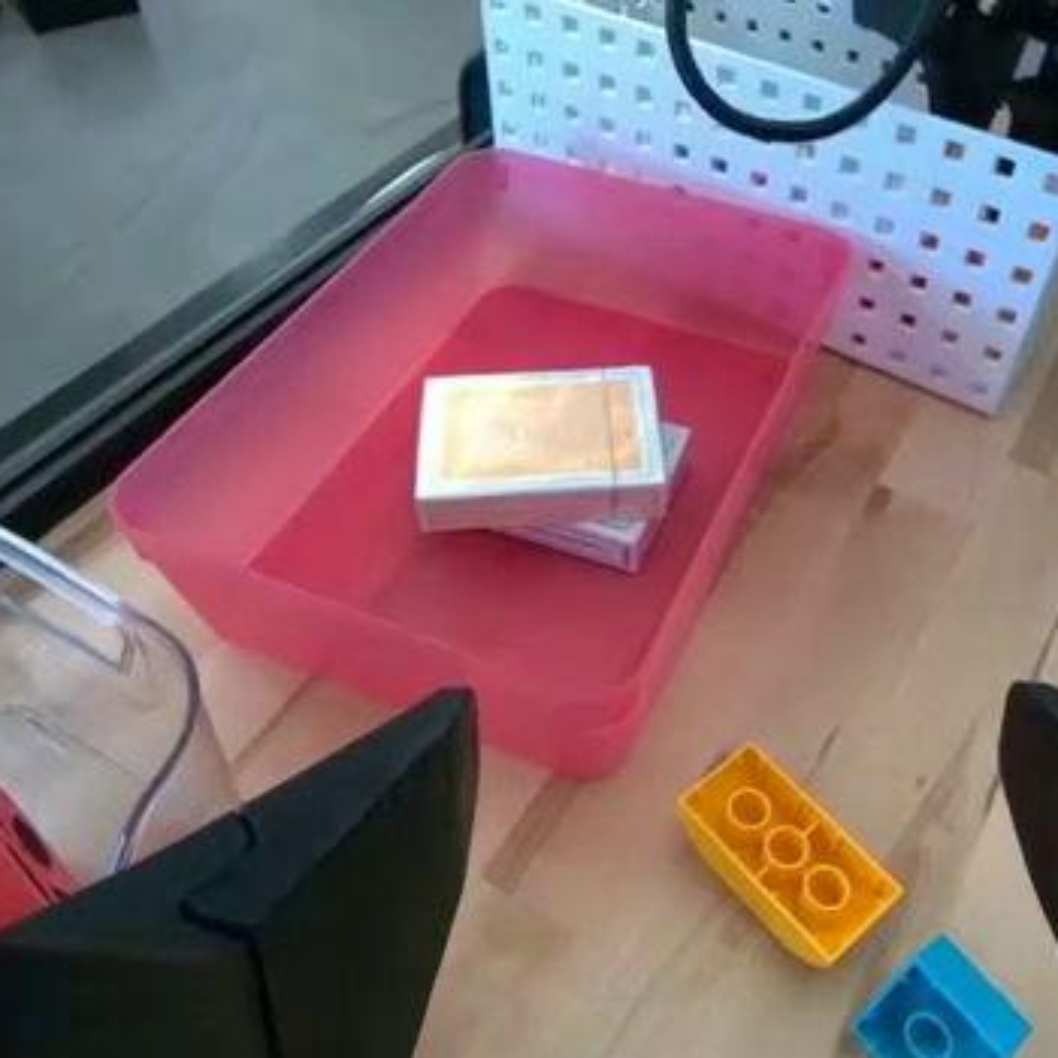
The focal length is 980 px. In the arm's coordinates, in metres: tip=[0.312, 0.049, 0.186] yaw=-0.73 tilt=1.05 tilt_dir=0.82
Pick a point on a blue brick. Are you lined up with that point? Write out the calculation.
Blue brick: at (935, 1014)
Where the gripper would land if lowered straight down: below the image
Gap right in the image: about 0.068 m
Gap up in the image: about 0.017 m
Image right, in the arm's axes = (cos(yaw), sin(yaw)) = (cos(-0.73), sin(-0.73)) = (0.745, -0.667)
Image up, in the arm's axes = (-sin(yaw), cos(yaw)) = (0.667, 0.745)
Move = gap right * image right + gap up * image up = 0.068 * (0.745, -0.667) + 0.017 * (0.667, 0.745) = (0.062, -0.033) m
Goal = tip + move = (0.312, 0.049) + (0.062, -0.033) = (0.374, 0.016) m
Length of the move = sqrt(0.062^2 + (-0.033)^2) = 0.070 m
Lined up (within 0.02 m)? 0.070 >= 0.02, so no
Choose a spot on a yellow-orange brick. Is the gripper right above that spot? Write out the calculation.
Yellow-orange brick: at (796, 856)
Where the gripper would land if lowered straight down: below the image
Gap right in the image: about 0.037 m
Gap up in the image: about 0.064 m
Image right, in the arm's axes = (cos(yaw), sin(yaw)) = (cos(-0.73), sin(-0.73)) = (0.745, -0.667)
Image up, in the arm's axes = (-sin(yaw), cos(yaw)) = (0.667, 0.745)
Move = gap right * image right + gap up * image up = 0.037 * (0.745, -0.667) + 0.064 * (0.667, 0.745) = (0.070, 0.023) m
Goal = tip + move = (0.312, 0.049) + (0.070, 0.023) = (0.382, 0.072) m
Length of the move = sqrt(0.070^2 + 0.023^2) = 0.074 m
Lined up (within 0.02 m)? 0.074 >= 0.02, so no
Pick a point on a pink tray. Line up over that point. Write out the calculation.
Pink tray: at (684, 273)
Where the gripper would land if lowered straight down: below the image
Gap right in the image: about 0.007 m
Gap up in the image: about 0.340 m
Image right, in the arm's axes = (cos(yaw), sin(yaw)) = (cos(-0.73), sin(-0.73)) = (0.745, -0.667)
Image up, in the arm's axes = (-sin(yaw), cos(yaw)) = (0.667, 0.745)
Move = gap right * image right + gap up * image up = 0.007 * (0.745, -0.667) + 0.340 * (0.667, 0.745) = (0.232, 0.249) m
Goal = tip + move = (0.312, 0.049) + (0.232, 0.249) = (0.544, 0.298) m
Length of the move = sqrt(0.232^2 + 0.249^2) = 0.340 m
Lined up already (within 0.02 m)? 0.340 >= 0.02, so no
